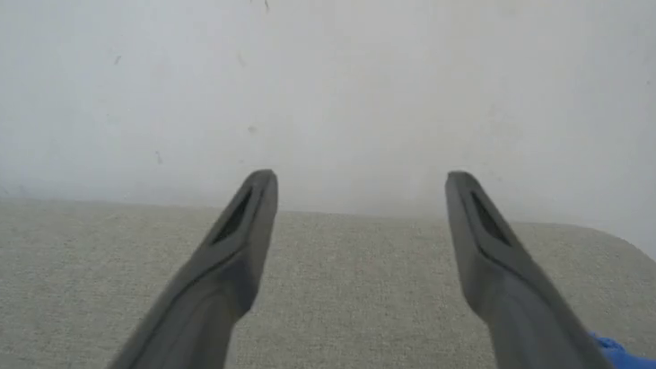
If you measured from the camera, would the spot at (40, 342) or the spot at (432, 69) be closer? spot at (40, 342)
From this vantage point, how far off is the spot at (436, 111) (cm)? 51.7
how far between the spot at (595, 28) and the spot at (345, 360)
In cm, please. 42.2
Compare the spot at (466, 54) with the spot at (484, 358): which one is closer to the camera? spot at (484, 358)
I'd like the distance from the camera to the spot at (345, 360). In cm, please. 30.6
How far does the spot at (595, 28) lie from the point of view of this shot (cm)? 44.4
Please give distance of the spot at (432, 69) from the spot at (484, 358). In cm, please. 30.8
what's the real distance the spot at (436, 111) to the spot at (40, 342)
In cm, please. 42.1
